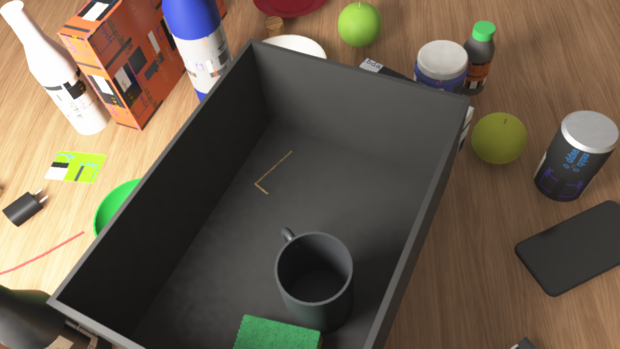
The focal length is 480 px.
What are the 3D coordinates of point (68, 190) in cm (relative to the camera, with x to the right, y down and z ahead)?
(-37.5, 2.5, 74.8)

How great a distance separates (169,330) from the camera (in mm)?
609

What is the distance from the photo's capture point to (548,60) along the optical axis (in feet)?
2.656

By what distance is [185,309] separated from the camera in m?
0.622

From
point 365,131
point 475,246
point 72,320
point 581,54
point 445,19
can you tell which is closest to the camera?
point 72,320

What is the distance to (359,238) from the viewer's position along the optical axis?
0.656m

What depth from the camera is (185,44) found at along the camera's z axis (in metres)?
0.700

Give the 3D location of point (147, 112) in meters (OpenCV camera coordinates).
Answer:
(-0.270, -0.103, 0.801)

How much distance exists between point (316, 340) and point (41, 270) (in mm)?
408

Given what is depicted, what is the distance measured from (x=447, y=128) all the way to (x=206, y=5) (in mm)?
366

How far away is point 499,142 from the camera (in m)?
0.656

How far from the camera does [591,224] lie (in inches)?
24.88

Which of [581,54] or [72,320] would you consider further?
[581,54]

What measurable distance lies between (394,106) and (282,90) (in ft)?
0.565

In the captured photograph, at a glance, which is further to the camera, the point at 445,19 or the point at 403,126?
the point at 445,19

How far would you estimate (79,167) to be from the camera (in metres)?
0.771

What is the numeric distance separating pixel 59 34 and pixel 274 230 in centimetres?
39.6
